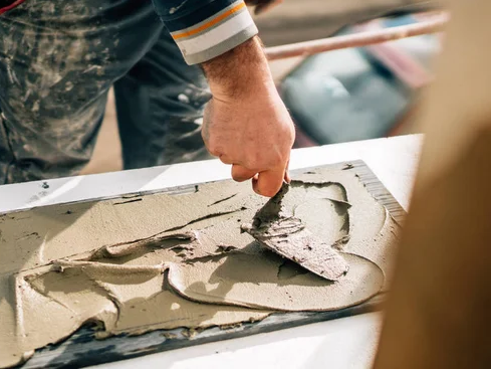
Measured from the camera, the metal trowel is 40 inches away.
